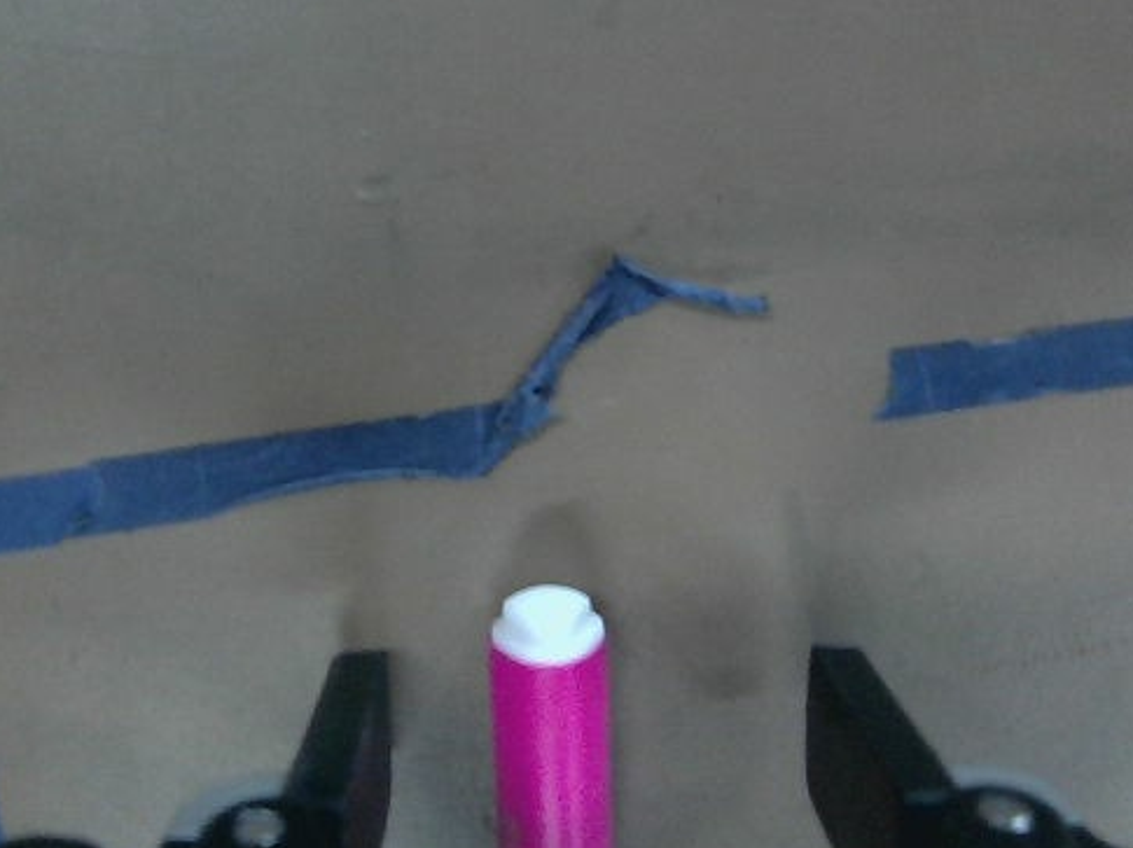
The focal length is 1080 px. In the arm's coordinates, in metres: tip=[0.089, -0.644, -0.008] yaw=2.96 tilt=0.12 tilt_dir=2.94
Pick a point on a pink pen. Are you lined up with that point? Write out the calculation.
Pink pen: at (550, 671)
Going straight down, the gripper lands at: (598, 714)
Error right in the picture ≈ -0.010 m
Error up in the picture ≈ 0.015 m
Picture right, in the arm's axes = (cos(yaw), sin(yaw)) = (cos(2.96), sin(2.96)) = (-0.984, 0.181)
Picture up, in the arm's axes = (-sin(yaw), cos(yaw)) = (-0.181, -0.984)
Move = error right × picture right + error up × picture up = -0.010 × (-0.984, 0.181) + 0.015 × (-0.181, -0.984) = (0.007, -0.017) m
Target = tip + move = (0.089, -0.644) + (0.007, -0.017) = (0.096, -0.661) m
Length of the move = √(0.007² + (-0.017)²) = 0.018 m
Lined up (within 0.02 m)? 0.018 < 0.02, so yes
